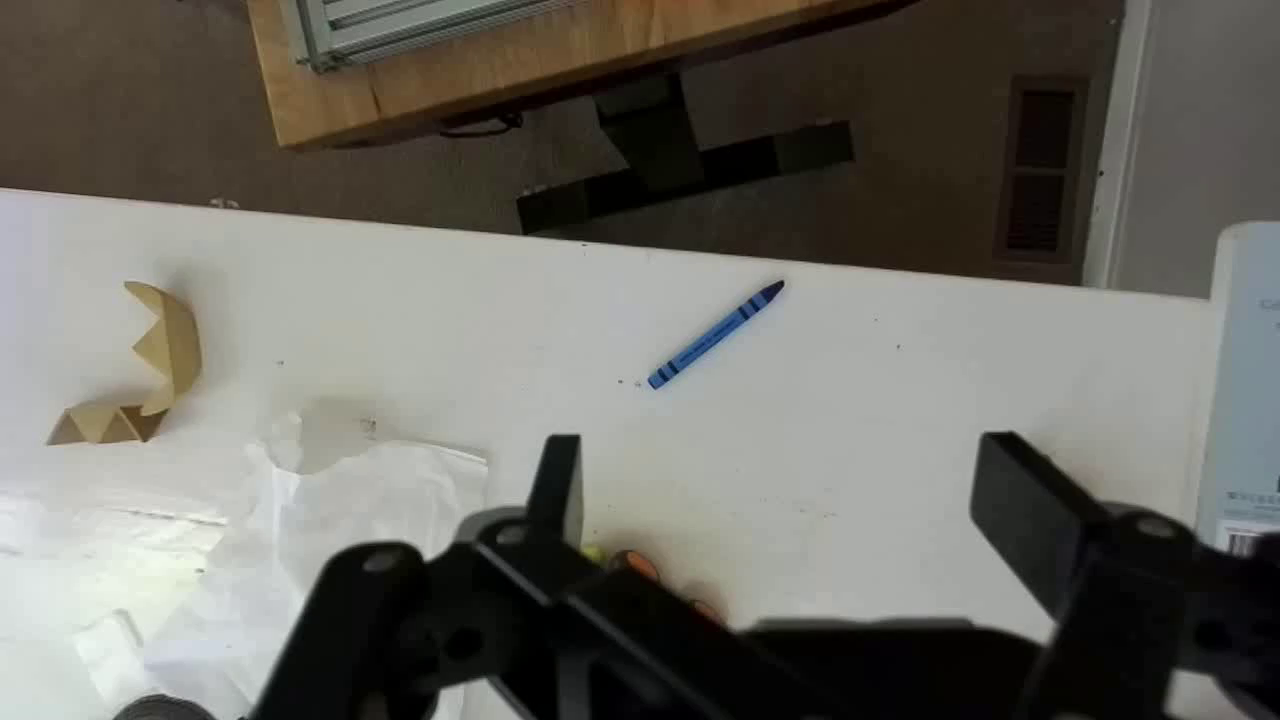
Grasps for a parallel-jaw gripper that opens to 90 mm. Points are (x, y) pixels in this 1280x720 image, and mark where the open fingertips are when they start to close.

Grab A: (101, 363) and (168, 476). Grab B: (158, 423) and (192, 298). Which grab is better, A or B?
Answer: A

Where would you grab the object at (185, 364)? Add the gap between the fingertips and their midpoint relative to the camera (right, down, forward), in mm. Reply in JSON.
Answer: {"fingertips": [[124, 352], [222, 409]], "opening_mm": 69, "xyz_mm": [-271, 9, 422]}

